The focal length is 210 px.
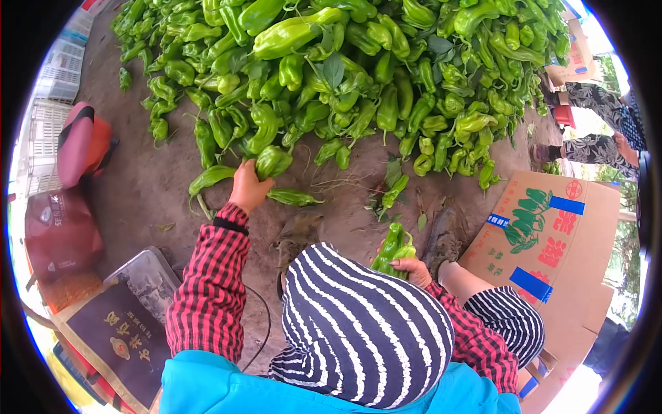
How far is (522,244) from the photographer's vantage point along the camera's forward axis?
1.390ft

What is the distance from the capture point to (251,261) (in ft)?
1.600

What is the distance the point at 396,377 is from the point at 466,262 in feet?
2.068

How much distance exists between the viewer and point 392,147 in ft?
1.722

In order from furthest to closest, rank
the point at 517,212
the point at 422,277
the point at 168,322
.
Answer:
the point at 517,212 > the point at 422,277 > the point at 168,322

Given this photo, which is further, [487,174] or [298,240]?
[487,174]

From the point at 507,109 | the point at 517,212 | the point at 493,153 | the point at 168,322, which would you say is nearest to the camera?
the point at 168,322

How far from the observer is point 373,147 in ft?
1.715

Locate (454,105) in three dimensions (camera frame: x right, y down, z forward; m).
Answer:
(0.282, -0.235, 0.382)

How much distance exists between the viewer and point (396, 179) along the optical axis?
0.547m

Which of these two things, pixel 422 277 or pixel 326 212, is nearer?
pixel 422 277

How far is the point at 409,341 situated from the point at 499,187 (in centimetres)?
78.1

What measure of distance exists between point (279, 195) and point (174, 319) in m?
0.351

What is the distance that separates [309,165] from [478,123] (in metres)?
0.425

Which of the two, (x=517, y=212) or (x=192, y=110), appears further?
(x=517, y=212)

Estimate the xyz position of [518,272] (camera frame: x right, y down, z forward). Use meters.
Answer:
(0.513, 0.176, 0.385)

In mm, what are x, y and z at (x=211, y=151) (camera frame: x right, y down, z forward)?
(-286, -137, 438)

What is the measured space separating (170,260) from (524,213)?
1095 millimetres

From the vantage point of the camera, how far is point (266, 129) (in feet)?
1.242

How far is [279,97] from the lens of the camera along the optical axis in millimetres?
386

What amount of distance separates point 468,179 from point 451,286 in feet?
1.141

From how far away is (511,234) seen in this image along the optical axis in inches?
18.80

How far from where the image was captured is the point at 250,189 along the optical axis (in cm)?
37.0
